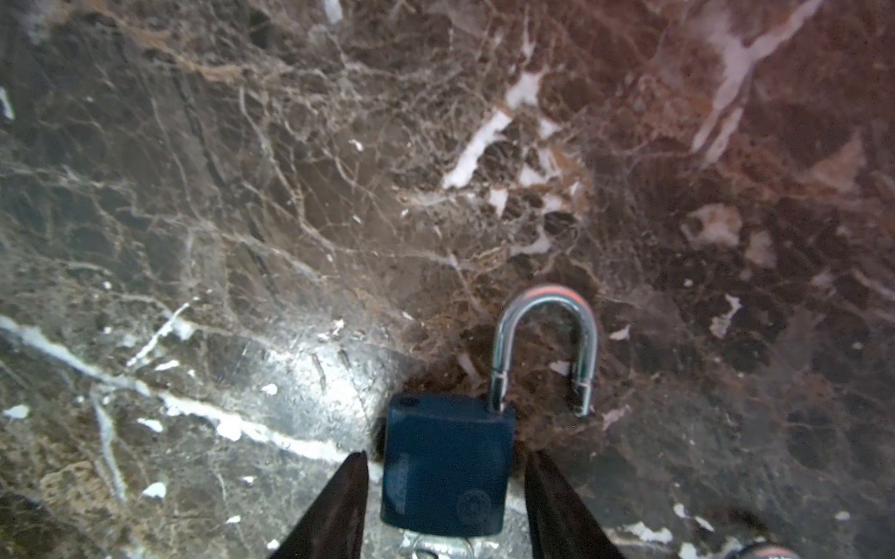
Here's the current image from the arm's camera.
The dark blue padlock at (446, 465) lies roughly 0.7 centimetres from the fingertips.
